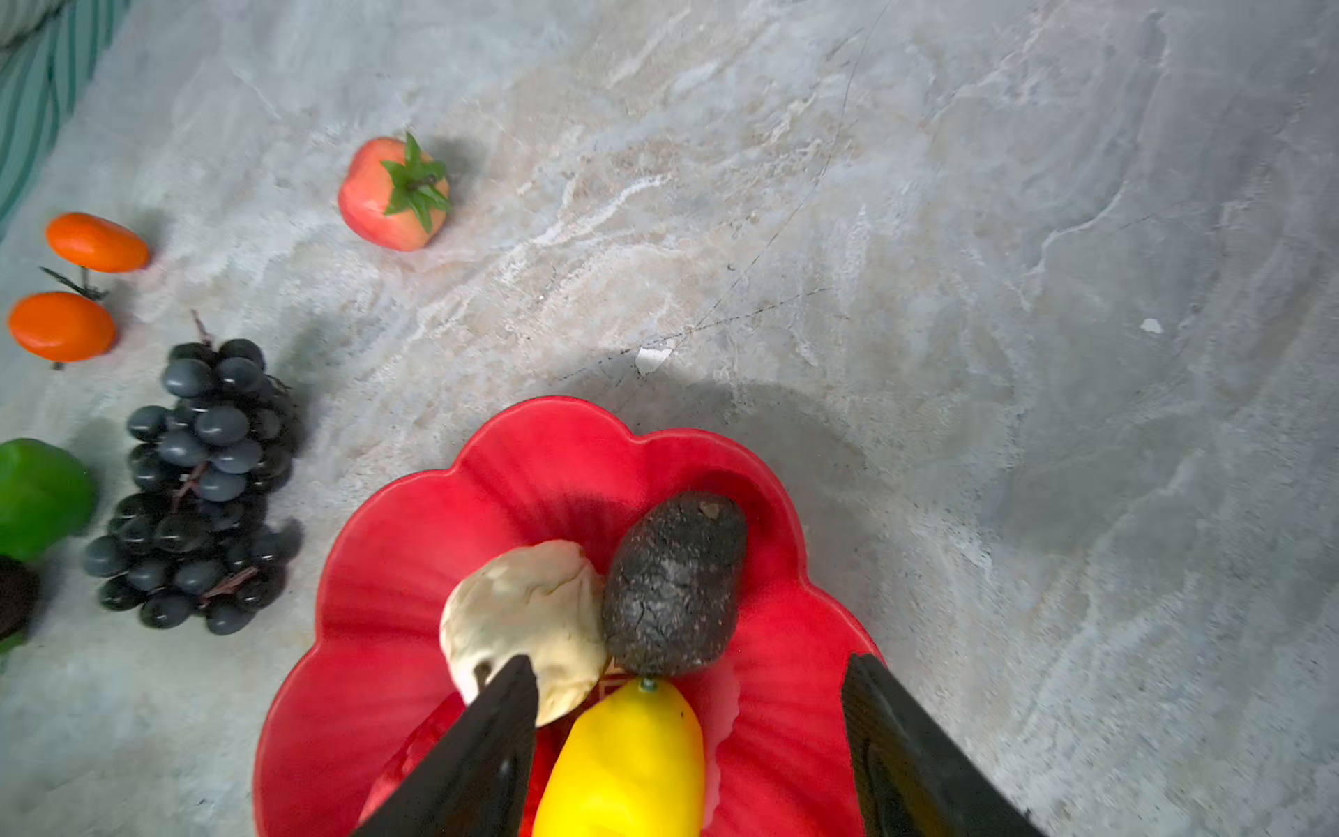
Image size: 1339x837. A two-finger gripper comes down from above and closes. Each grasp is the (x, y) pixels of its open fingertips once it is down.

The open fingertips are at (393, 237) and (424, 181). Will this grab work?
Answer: No

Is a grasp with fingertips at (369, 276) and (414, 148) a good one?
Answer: Yes

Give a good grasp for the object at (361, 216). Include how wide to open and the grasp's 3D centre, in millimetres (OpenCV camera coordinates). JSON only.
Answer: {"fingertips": [[356, 260], [459, 159]], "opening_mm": 87, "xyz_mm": [-172, -120, 295]}

